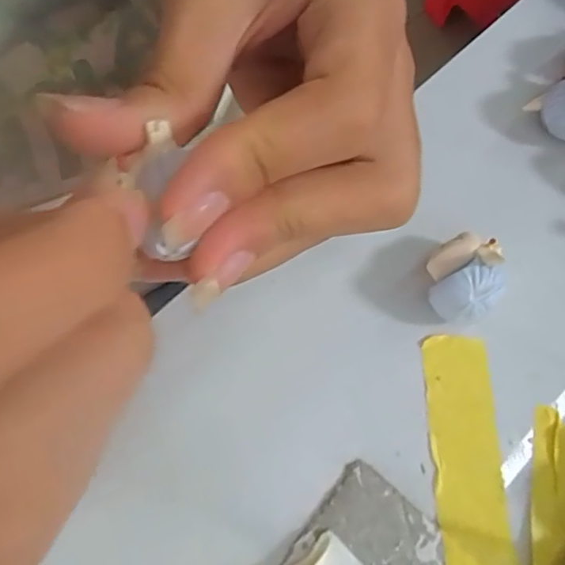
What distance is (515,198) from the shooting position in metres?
0.199

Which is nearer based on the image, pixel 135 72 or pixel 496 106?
pixel 496 106

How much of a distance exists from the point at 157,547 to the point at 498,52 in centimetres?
20.2

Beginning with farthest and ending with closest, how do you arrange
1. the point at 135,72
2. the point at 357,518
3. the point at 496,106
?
the point at 135,72
the point at 496,106
the point at 357,518

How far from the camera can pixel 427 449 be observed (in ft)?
0.589

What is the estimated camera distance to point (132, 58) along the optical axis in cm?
25.8

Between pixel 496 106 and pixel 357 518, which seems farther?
pixel 496 106

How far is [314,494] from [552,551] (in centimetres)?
6.7

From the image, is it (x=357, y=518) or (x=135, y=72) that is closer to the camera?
(x=357, y=518)

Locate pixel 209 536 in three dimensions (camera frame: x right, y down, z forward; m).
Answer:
(-0.019, 0.069, 0.182)

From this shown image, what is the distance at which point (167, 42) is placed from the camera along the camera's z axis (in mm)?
133

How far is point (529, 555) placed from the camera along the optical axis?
0.168 meters

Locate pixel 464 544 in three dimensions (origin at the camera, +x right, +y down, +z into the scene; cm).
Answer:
(5.1, 6.9, 17.0)

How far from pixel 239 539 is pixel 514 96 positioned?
0.172 metres

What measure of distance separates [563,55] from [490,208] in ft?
0.232

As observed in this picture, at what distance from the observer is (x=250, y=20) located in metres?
0.137

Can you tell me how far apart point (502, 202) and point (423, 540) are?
108 millimetres

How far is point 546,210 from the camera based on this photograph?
195 millimetres

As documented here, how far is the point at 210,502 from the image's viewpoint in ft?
0.608

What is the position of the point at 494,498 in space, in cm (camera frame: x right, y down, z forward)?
(6.1, 5.9, 17.4)

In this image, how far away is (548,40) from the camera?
21.2 centimetres

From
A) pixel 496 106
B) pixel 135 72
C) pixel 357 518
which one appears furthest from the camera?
pixel 135 72
